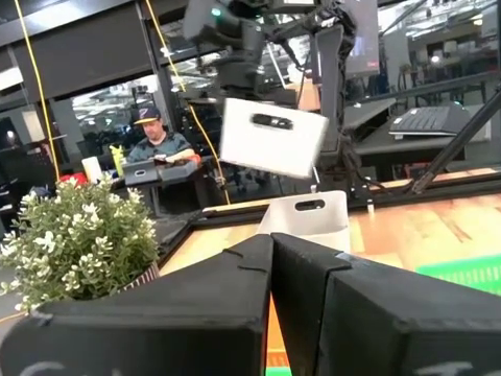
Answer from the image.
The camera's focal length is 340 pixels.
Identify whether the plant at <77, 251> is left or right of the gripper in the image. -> Left.
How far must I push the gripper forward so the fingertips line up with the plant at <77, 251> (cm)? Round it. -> Roughly 20 cm.
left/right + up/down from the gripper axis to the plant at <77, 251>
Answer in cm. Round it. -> Left: 17 cm, then down: 12 cm.
